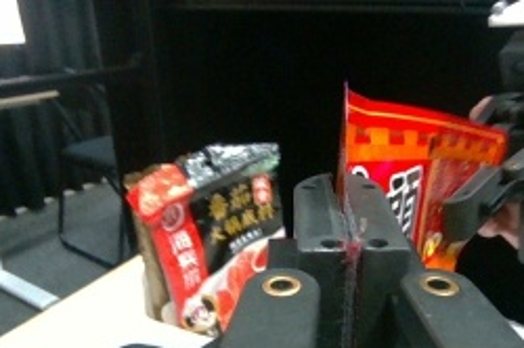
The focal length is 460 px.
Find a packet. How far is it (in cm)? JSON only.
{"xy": [206, 204], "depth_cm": 42.2}
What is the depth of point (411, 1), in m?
1.03
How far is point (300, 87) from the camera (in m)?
1.25
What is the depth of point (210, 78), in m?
1.39
